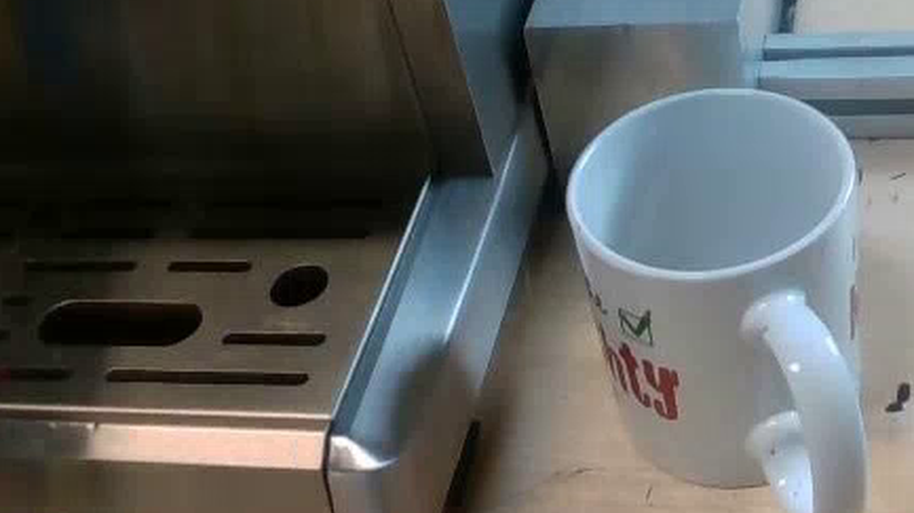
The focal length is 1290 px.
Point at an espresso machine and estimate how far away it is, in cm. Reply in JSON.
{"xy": [237, 157], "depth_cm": 45.8}
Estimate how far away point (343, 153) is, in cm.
44.8
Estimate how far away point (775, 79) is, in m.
0.49
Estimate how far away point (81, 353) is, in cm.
40.6
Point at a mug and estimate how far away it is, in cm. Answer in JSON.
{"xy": [712, 199], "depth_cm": 40.9}
